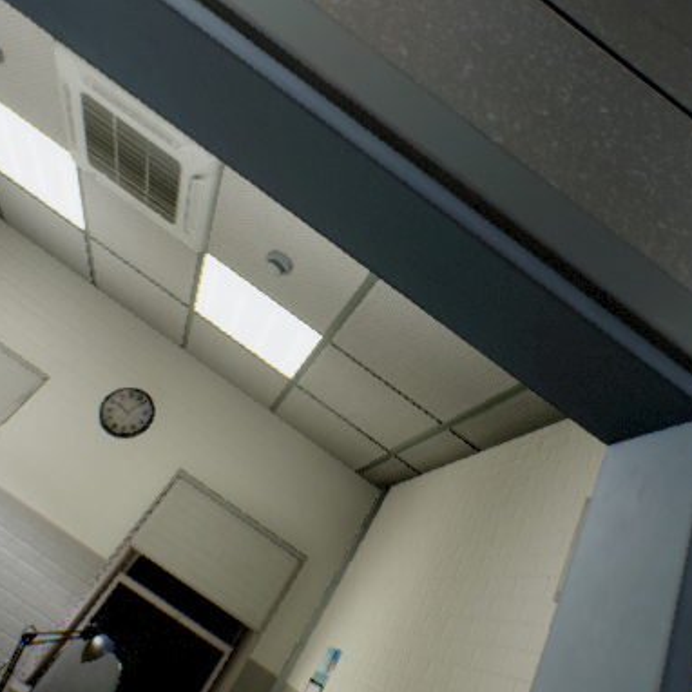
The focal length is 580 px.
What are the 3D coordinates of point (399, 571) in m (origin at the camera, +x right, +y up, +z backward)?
(0.38, -1.47, -4.00)

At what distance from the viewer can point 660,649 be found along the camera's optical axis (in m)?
0.58

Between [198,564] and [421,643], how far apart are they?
253 cm

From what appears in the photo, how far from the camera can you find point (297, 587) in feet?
17.3

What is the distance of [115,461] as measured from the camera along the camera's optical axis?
520cm

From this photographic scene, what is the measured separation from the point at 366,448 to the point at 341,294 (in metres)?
2.07

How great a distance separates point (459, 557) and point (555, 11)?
296cm

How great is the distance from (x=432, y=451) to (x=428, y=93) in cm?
390

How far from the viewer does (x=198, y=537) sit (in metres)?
5.13

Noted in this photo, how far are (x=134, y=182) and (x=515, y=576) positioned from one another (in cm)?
298

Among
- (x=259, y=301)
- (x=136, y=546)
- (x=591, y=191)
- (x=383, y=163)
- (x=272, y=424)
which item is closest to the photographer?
(x=383, y=163)

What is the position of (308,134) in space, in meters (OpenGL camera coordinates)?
(-0.04, 0.26, -0.70)

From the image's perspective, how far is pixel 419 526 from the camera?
4180 mm

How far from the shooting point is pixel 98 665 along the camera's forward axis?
13.6 ft

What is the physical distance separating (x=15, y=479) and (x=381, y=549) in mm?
2927

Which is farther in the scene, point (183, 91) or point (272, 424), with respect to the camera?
point (272, 424)

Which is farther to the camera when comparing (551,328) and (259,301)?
(259,301)

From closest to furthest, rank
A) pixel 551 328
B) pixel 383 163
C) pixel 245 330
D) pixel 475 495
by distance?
pixel 383 163, pixel 551 328, pixel 475 495, pixel 245 330

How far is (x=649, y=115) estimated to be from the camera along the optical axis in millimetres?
893

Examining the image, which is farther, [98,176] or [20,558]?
[20,558]

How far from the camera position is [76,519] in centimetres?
499

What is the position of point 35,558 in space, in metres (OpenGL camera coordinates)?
(-2.32, -1.57, -4.83)

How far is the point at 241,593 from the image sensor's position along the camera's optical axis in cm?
509
